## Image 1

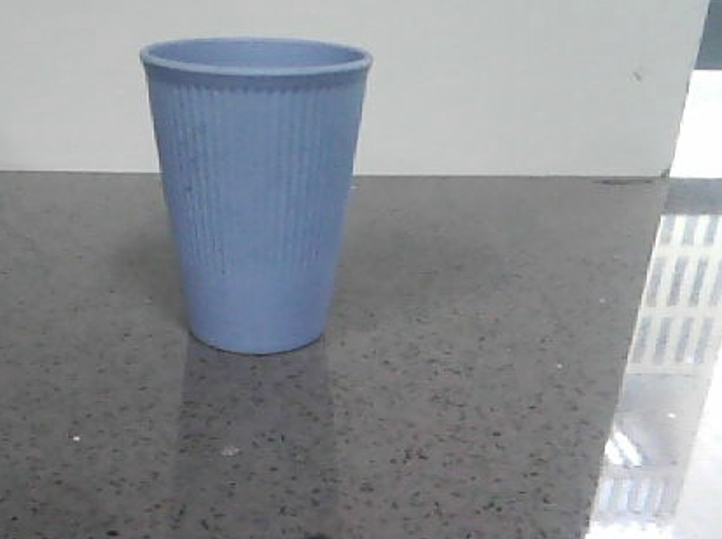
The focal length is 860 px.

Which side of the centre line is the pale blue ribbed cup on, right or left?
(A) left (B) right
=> (A)
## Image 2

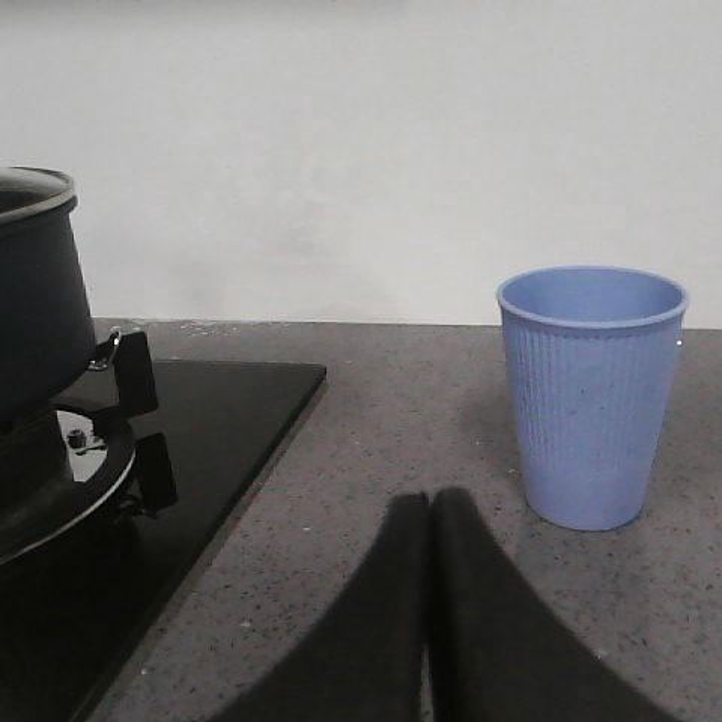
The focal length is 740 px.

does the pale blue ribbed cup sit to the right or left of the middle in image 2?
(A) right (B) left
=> (A)
